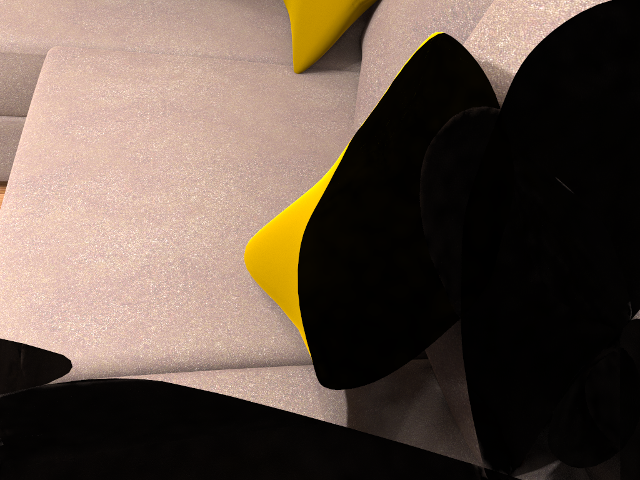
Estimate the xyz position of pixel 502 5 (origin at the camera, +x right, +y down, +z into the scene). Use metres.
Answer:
(0.32, -0.41, 0.97)

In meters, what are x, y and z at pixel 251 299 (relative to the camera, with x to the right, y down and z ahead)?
(-0.12, 0.11, 1.00)

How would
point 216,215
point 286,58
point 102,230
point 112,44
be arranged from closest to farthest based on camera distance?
point 102,230 < point 216,215 < point 112,44 < point 286,58

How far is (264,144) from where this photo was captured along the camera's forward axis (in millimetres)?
1290

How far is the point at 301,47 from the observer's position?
5.14 ft

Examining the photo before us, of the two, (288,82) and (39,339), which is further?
(288,82)

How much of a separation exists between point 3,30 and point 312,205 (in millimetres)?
1119

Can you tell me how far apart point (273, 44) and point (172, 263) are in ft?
3.04

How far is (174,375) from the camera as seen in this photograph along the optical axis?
0.88 metres

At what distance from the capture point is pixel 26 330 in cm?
88

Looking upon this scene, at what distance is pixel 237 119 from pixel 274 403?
73 cm

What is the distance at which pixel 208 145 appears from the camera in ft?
4.06

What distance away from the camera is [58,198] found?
42.2 inches

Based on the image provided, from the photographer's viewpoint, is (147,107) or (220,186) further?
(147,107)

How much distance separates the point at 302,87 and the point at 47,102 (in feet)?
2.11

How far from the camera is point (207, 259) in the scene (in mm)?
1030

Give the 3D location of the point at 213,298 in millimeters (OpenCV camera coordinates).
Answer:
(-188, 103, 980)

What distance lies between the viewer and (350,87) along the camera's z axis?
1604 millimetres

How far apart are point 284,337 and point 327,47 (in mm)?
926

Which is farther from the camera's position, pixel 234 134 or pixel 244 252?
pixel 234 134

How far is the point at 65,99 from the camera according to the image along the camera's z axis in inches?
51.1

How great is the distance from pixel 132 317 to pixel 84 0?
1127 millimetres

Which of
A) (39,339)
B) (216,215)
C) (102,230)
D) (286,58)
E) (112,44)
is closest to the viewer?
(39,339)
